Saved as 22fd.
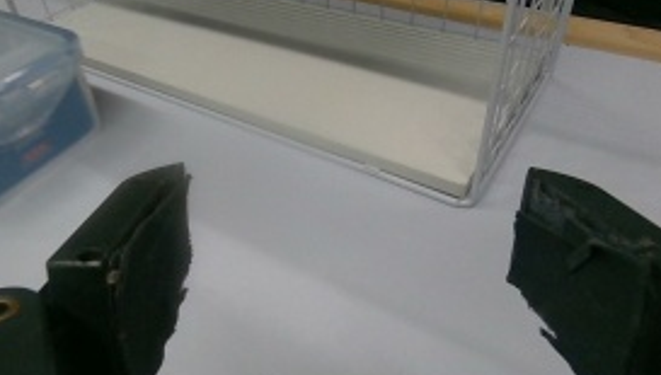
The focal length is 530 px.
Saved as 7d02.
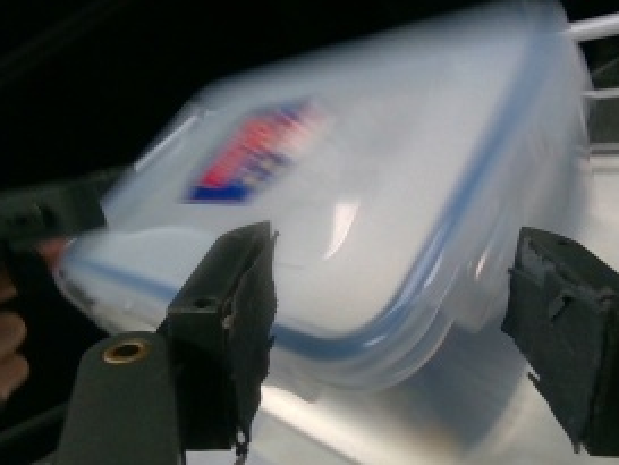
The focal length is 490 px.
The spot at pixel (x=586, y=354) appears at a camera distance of 7 cm.
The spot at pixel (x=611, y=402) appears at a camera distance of 6 cm.
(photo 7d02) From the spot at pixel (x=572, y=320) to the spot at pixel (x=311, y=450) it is 35 cm.
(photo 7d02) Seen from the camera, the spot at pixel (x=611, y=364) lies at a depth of 6 cm.
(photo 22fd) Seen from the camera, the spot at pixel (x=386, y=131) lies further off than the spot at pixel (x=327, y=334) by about 8 cm.
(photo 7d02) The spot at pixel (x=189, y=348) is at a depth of 7 cm.
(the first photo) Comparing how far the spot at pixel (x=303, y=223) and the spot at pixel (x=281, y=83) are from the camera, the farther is the spot at pixel (x=281, y=83).
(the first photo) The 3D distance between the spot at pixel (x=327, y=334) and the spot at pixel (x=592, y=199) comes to 17 cm.
